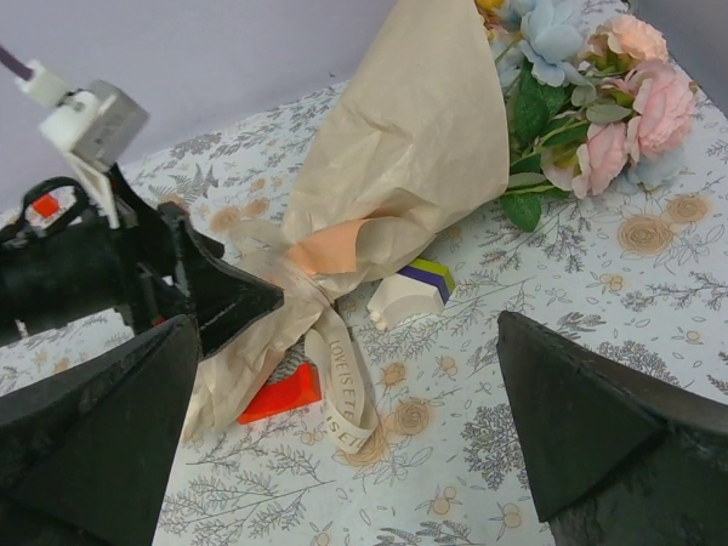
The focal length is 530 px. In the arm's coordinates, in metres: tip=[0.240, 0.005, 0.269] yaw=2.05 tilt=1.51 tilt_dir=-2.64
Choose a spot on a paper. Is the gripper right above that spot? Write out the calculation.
Paper: pixel (407, 163)
Spot straight below the gripper: (485, 509)
Gap right in the picture: about -0.007 m
Gap up in the picture: about 0.214 m
Picture right, in the arm's axes = (cos(yaw), sin(yaw)) = (cos(2.05), sin(2.05)) = (-0.461, 0.887)
Picture up, in the arm's axes = (-sin(yaw), cos(yaw)) = (-0.887, -0.461)
Move = gap right * picture right + gap up * picture up = -0.007 * (-0.461, 0.887) + 0.214 * (-0.887, -0.461) = (-0.187, -0.105) m
Target = tip + move = (0.240, 0.005) + (-0.187, -0.105) = (0.053, -0.100) m
Distance to move = sqrt((-0.187)^2 + (-0.105)^2) = 0.214 m
Lined up (within 0.02 m)? 0.214 >= 0.02, so no
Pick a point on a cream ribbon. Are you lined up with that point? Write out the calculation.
Cream ribbon: pixel (256, 237)
Spot straight below the gripper: (485, 509)
Gap right in the picture: about -0.192 m
Gap up in the picture: about 0.272 m
Picture right, in the arm's axes = (cos(yaw), sin(yaw)) = (cos(2.05), sin(2.05)) = (-0.461, 0.887)
Picture up, in the arm's axes = (-sin(yaw), cos(yaw)) = (-0.887, -0.461)
Move = gap right * picture right + gap up * picture up = -0.192 * (-0.461, 0.887) + 0.272 * (-0.887, -0.461) = (-0.153, -0.296) m
Target = tip + move = (0.240, 0.005) + (-0.153, -0.296) = (0.087, -0.291) m
Distance to move = sqrt((-0.153)^2 + (-0.296)^2) = 0.333 m
Lined up (within 0.02 m)? 0.333 >= 0.02, so no
